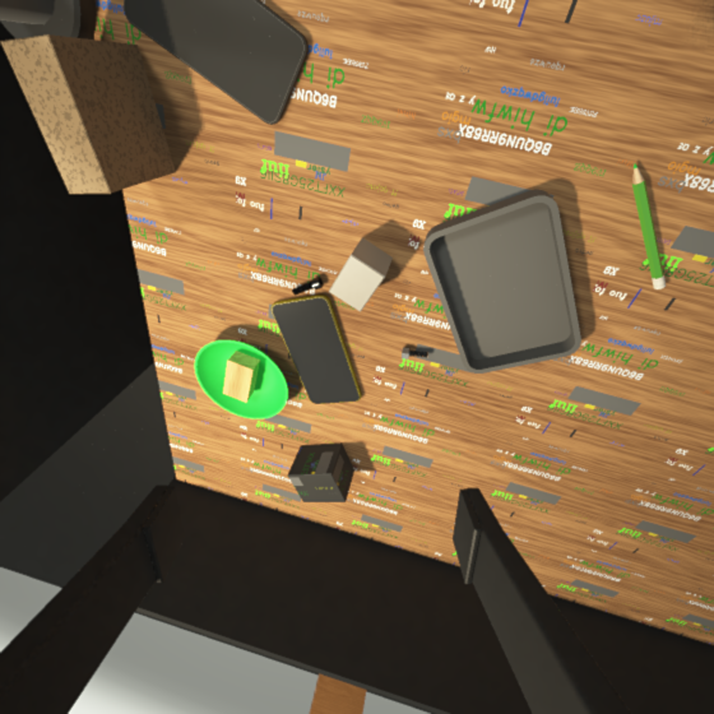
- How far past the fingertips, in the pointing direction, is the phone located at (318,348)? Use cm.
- Ignoring sideways offset, the phone located at (318,348) is ahead of the fingertips along the approach axis by 33.2 centimetres.
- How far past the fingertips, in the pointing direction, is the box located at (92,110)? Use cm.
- Ignoring sideways offset, the box located at (92,110) is ahead of the fingertips along the approach axis by 24.6 centimetres.
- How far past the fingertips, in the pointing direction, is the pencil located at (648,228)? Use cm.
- Ignoring sideways offset, the pencil located at (648,228) is ahead of the fingertips along the approach axis by 23.3 centimetres.
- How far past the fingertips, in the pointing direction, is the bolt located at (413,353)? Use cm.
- Ignoring sideways offset, the bolt located at (413,353) is ahead of the fingertips along the approach axis by 30.4 centimetres.
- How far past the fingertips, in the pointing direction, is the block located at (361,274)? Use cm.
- Ignoring sideways offset, the block located at (361,274) is ahead of the fingertips along the approach axis by 25.4 centimetres.
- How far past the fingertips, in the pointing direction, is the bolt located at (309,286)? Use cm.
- Ignoring sideways offset, the bolt located at (309,286) is ahead of the fingertips along the approach axis by 31.5 centimetres.
